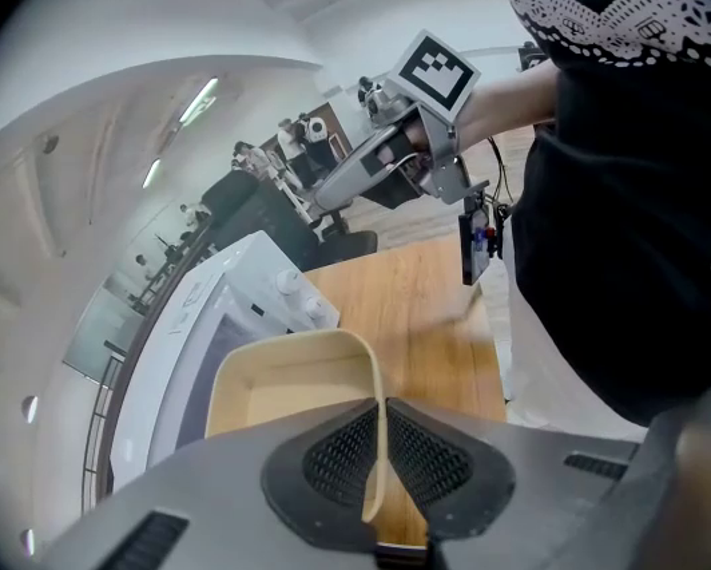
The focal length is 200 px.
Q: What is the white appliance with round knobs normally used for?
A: Heating food
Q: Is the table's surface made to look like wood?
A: Yes, it is.
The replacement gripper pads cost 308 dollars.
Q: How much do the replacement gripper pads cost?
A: They cost 308 dollars.
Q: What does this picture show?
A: A gripper holds the edge of a cream-coloured container beside a white microwave on a wooden table, while a person in a black garment stands nearby with another gripper device.
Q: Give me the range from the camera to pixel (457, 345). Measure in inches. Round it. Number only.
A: 12
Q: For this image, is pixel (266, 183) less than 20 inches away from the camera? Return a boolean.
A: false
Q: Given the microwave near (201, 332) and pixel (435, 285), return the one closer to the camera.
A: microwave near (201, 332)
